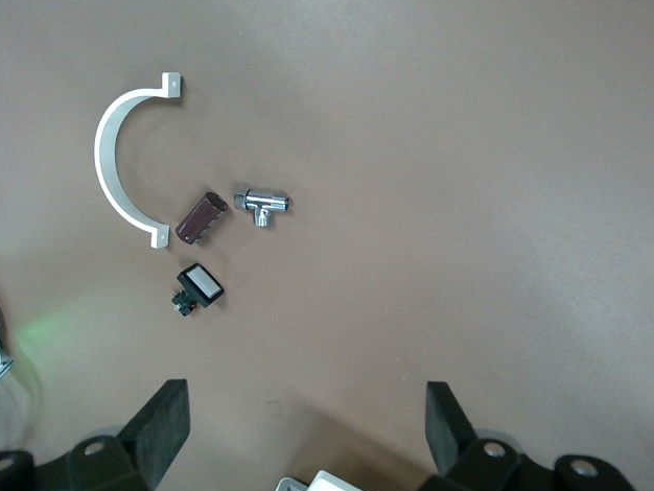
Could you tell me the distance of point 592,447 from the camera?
0.445 m

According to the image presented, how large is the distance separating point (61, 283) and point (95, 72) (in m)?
0.284

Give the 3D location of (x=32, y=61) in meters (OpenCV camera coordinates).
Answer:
(-0.350, -0.219, 0.486)

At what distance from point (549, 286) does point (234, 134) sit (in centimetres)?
37.5

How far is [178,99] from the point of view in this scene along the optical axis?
18.00 inches

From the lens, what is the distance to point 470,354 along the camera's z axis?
1.481ft

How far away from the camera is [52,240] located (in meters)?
0.541

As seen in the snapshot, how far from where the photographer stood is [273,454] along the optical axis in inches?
21.46

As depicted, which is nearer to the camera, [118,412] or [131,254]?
[131,254]

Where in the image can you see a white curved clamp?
[113, 173]

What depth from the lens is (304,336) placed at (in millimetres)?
492

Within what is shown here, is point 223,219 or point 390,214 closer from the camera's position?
point 390,214

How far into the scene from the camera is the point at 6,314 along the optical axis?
591 millimetres

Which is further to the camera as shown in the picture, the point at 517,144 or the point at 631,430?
the point at 631,430

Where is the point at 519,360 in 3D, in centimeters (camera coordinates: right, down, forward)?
(21.3, 12.8, 44.1)

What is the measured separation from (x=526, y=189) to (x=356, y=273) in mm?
195

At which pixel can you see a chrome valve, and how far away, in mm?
(264, 205), 444 mm

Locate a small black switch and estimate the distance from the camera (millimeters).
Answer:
(199, 286), 475 millimeters

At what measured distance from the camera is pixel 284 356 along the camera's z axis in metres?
0.505

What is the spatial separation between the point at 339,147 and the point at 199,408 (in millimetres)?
399
